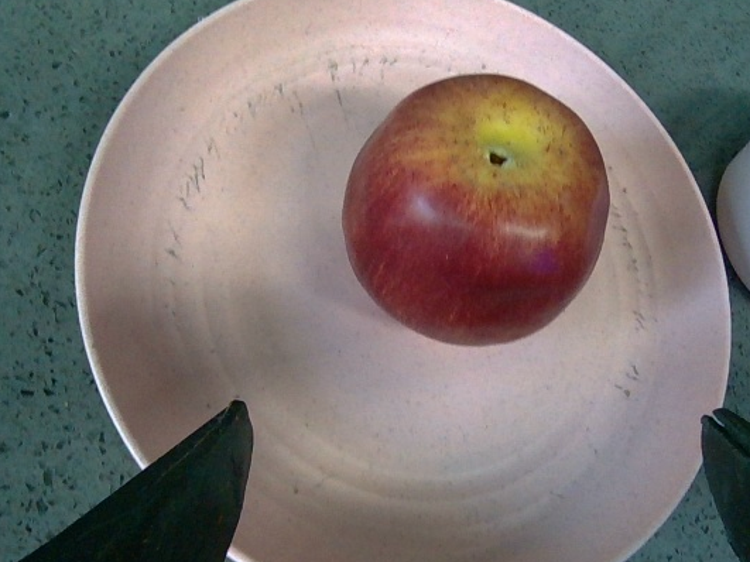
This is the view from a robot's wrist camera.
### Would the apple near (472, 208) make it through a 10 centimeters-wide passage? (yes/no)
yes

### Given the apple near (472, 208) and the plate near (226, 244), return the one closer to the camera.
the apple

